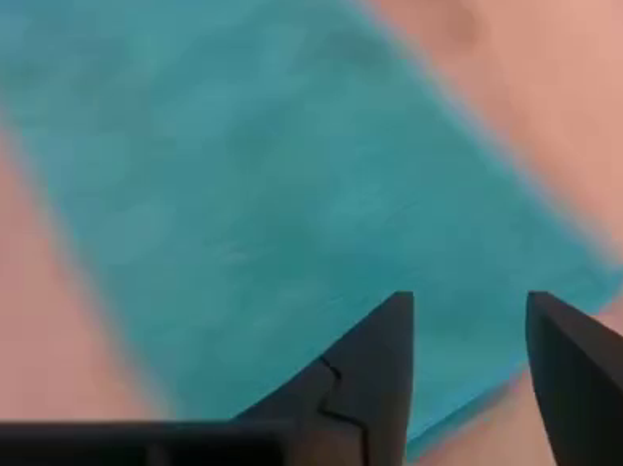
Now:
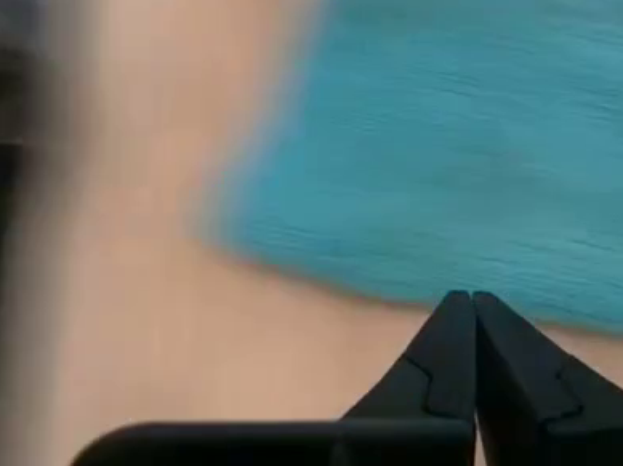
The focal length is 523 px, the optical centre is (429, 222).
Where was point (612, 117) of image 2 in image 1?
[258, 170]
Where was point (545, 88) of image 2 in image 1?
[198, 150]
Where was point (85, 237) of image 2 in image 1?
out of view
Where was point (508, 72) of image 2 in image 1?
[165, 139]
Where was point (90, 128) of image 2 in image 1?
out of view
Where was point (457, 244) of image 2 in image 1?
[120, 331]
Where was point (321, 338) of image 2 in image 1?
hidden
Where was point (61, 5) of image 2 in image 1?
out of view
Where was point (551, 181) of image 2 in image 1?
[202, 250]
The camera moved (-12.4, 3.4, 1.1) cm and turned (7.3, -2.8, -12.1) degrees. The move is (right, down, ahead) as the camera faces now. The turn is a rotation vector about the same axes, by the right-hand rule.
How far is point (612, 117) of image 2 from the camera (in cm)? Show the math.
Same point in image 1: (258, 170)
Lens distortion: small
Corrected for the turn = (258, 170) rotated by (-7.3, 2.8, 12.1) degrees = (294, 205)
Shift in x = 294 − 612 = -318 px
Pixels from centre = 294 − 429 = -135 px
Depth = (focal length × move right − pixels from centre × move ahead) / shift = (523 × (-12.4) − (-135) × 1.1) / (-318) = (-6485.2 − (-148.5)) / (-318) = -6336.7 / (-318) = 19.9 cm
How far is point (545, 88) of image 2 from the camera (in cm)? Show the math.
Same point in image 1: (198, 150)
Lens distortion: small
Corrected for the turn = (198, 150) rotated by (-7.3, 2.8, 12.1) degrees = (243, 175)
Shift in x = 243 − 545 = -302 px
Pixels from centre = 243 − 429 = -186 px
Depth = (focal length × move right − pixels from centre × move ahead) / shift = (523 × (-12.4) − (-186) × 1.1) / (-302) = (-6485.2 − (-204.6)) / (-302) = -6280.6 / (-302) = 20.8 cm
